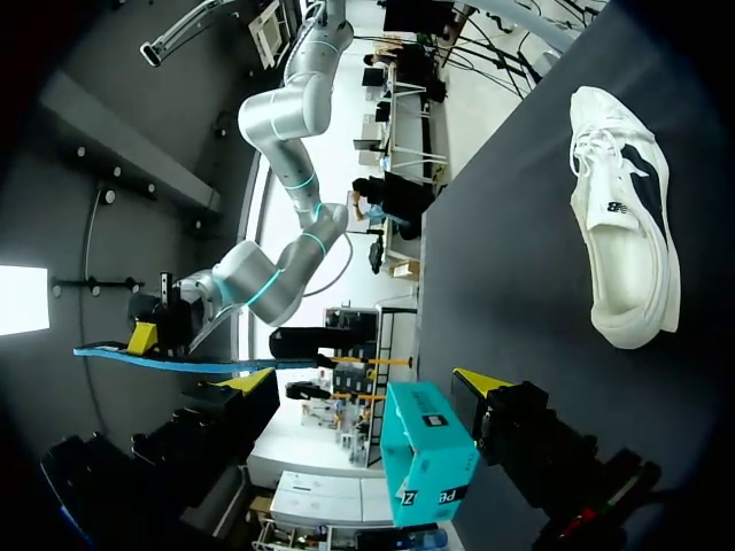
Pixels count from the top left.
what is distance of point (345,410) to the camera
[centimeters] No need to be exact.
about 326 centimeters
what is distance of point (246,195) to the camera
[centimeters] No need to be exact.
about 289 centimeters
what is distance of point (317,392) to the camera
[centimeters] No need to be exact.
about 249 centimeters
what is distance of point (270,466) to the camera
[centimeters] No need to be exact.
about 258 centimeters
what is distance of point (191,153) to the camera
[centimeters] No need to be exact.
about 220 centimeters
